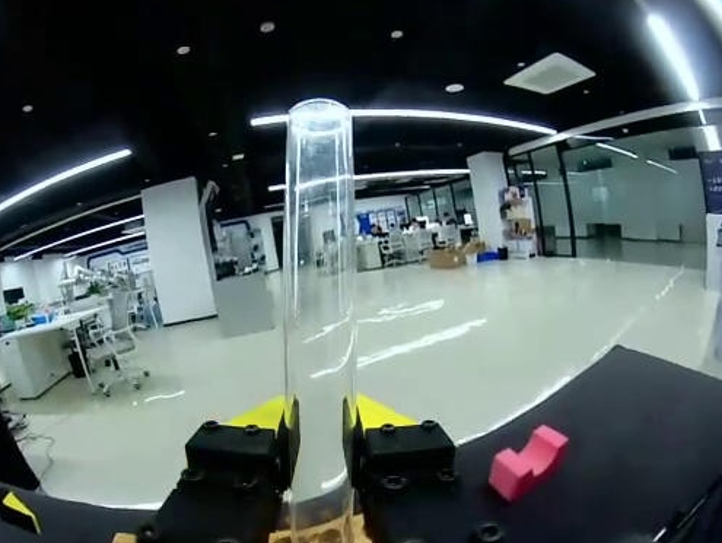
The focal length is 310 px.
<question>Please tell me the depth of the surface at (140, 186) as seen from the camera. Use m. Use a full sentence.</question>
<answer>The image puts the surface at (140, 186) at a depth of 4.14 metres.</answer>
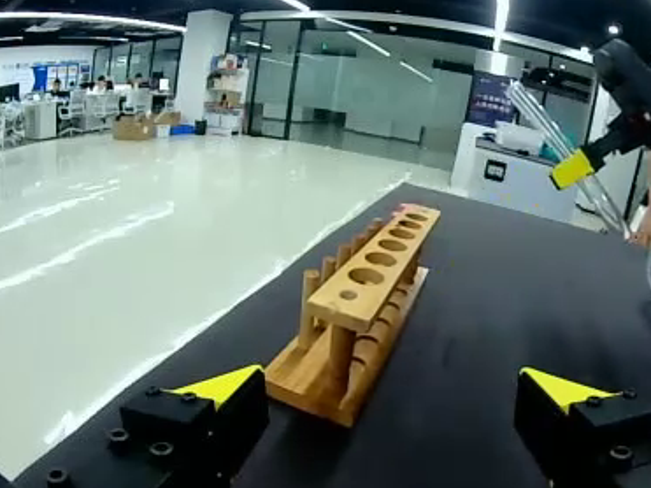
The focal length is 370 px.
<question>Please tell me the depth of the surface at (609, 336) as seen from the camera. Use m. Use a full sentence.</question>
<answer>The image puts the surface at (609, 336) at a depth of 0.31 metres.</answer>
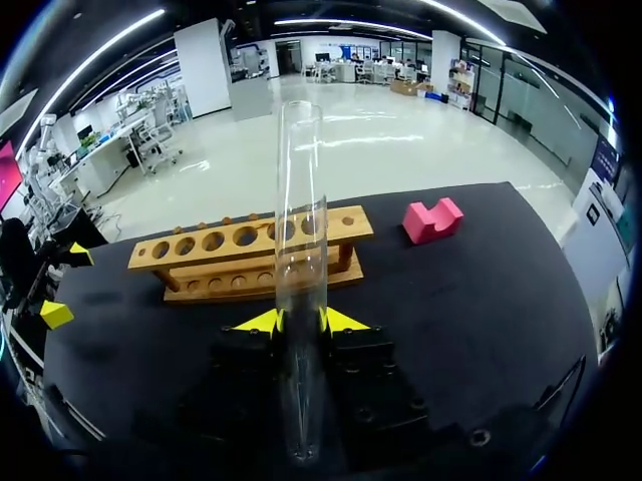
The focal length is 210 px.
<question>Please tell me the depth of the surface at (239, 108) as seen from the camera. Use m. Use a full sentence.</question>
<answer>The image puts the surface at (239, 108) at a depth of 3.02 metres.</answer>
